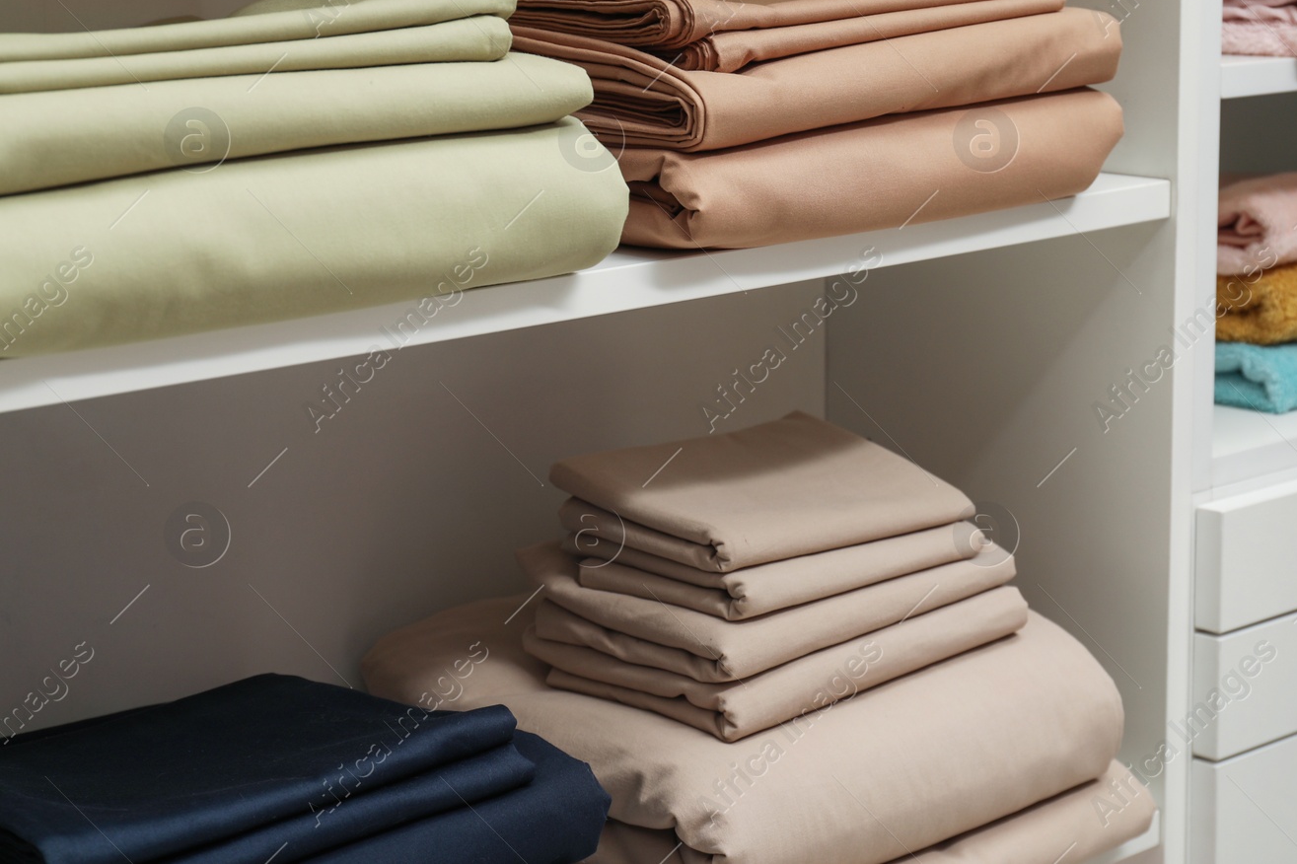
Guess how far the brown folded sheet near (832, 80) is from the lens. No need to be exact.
133 centimeters
